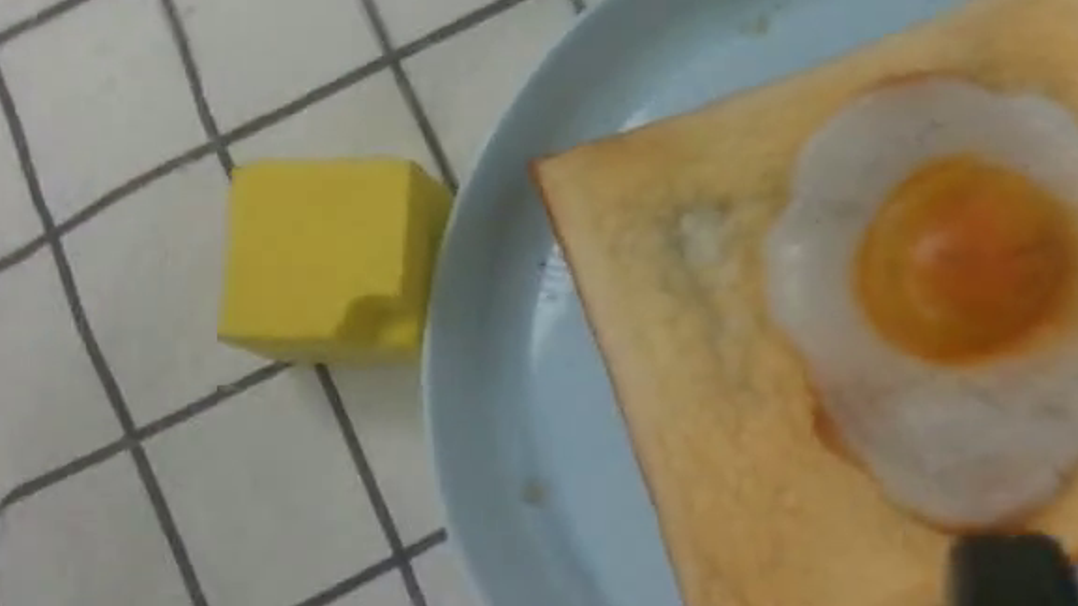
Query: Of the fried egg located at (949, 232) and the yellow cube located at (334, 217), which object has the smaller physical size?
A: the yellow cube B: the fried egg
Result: A
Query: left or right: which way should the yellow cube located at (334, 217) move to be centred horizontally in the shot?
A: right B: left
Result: A
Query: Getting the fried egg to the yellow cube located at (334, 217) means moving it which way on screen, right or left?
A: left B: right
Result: A
